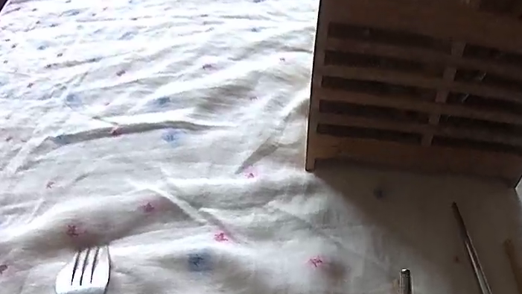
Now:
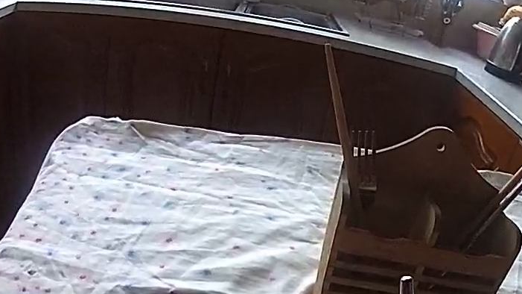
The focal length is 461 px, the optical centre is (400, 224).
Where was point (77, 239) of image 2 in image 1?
[11, 98]
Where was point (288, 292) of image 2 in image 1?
[274, 110]
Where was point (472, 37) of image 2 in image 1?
out of view
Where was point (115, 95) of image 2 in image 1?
out of view
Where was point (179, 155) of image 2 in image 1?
out of view
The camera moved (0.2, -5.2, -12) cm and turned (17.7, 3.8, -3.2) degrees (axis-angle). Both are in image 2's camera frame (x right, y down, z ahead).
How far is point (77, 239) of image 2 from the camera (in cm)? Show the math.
Same point in image 1: (11, 98)
Lens distortion: too large to triangulate
Depth by eye ~ 37.2 cm
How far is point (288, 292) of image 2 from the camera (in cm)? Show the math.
Same point in image 1: (274, 110)
Lens distortion: too large to triangulate
Depth by eye ~ 41.8 cm
